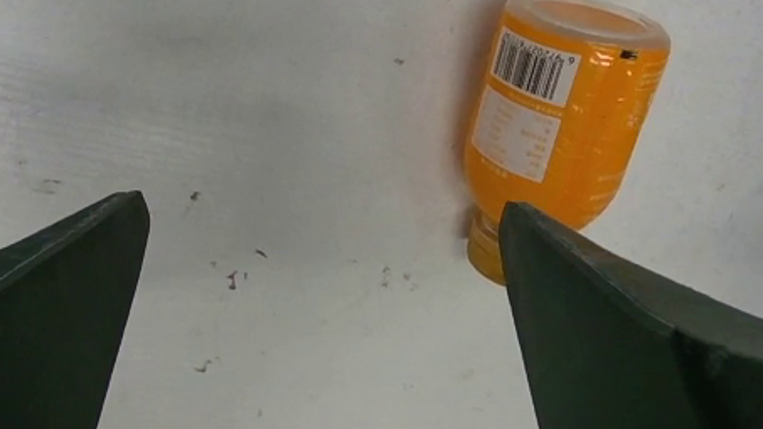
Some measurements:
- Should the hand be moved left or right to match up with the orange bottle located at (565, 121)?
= right
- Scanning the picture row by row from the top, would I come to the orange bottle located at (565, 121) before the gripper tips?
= yes
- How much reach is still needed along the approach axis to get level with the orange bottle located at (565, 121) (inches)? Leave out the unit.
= 2.8
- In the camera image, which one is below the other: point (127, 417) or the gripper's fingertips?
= point (127, 417)
